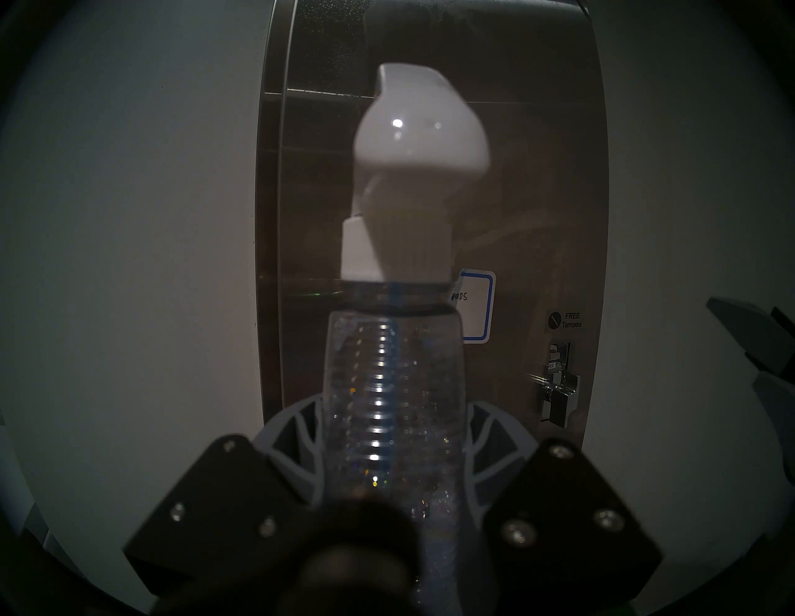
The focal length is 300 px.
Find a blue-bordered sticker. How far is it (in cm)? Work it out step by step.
Position in the image: (473, 292)
Endpoints: (468, 343), (474, 270)
Apparent span = √((474 - 468)² + (343 - 270)²) = 73 px
Actual span ≈ 5.9 cm
Distance = focal length × actual span / apparent span = 300 × 5.9 / 73 = 24.2 cm
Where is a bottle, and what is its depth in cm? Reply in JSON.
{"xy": [393, 379], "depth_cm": 8.7}
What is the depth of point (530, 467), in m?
0.072
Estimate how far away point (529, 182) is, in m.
0.241
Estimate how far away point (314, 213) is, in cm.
18.9
